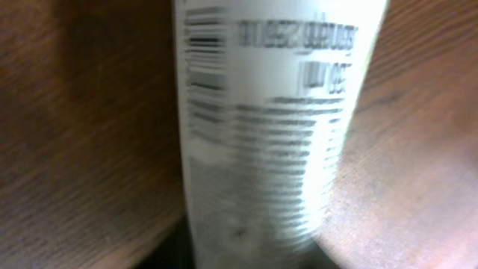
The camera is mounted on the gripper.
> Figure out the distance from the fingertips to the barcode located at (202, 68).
About 60 mm.
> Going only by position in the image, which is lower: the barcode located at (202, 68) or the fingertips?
The fingertips.
